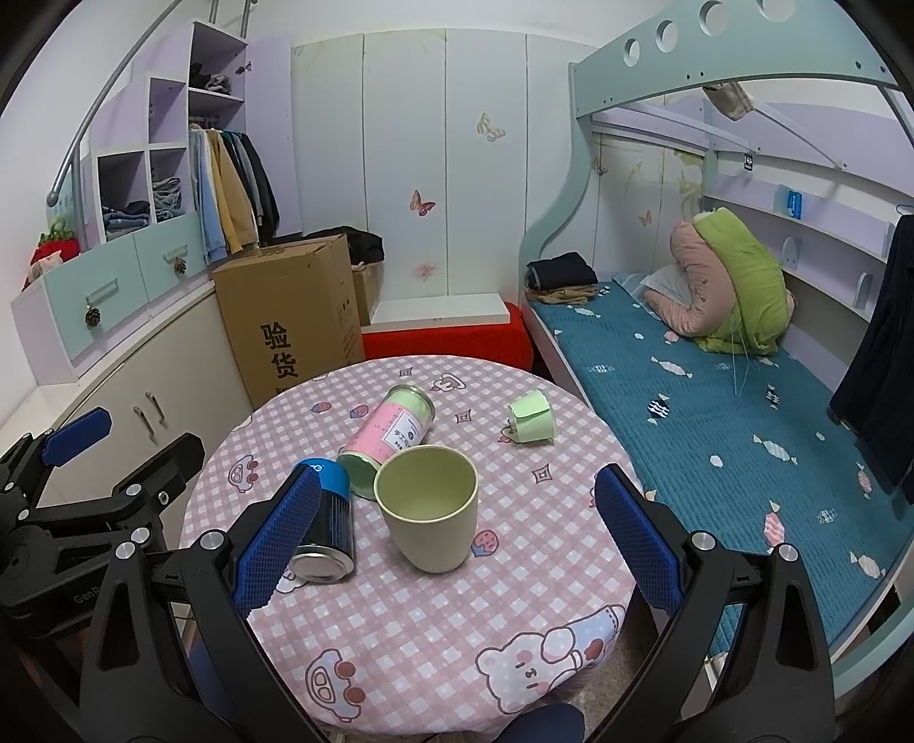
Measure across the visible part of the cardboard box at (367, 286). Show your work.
Real size ≈ 25.3 cm
Opposite edges: (365, 265), (371, 319)
Size in pixels = √((371 - 365)² + (319 - 265)²) = 54 px
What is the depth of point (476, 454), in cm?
42.7
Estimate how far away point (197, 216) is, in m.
0.988
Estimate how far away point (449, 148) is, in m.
1.470
